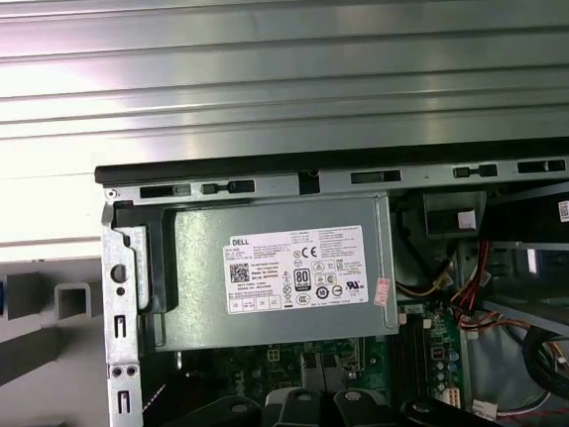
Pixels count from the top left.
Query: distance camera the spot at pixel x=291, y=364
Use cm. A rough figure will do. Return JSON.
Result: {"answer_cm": 35}
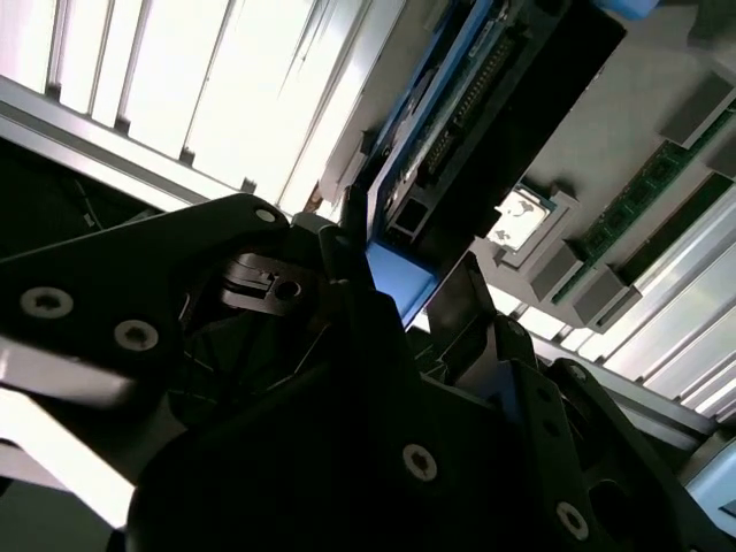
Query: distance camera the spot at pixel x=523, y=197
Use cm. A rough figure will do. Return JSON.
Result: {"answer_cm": 25}
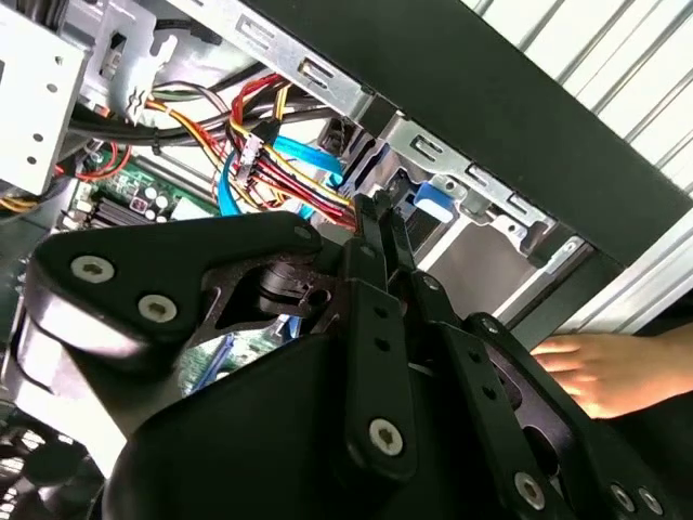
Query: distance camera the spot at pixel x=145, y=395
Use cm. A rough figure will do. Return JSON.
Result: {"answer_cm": 7}
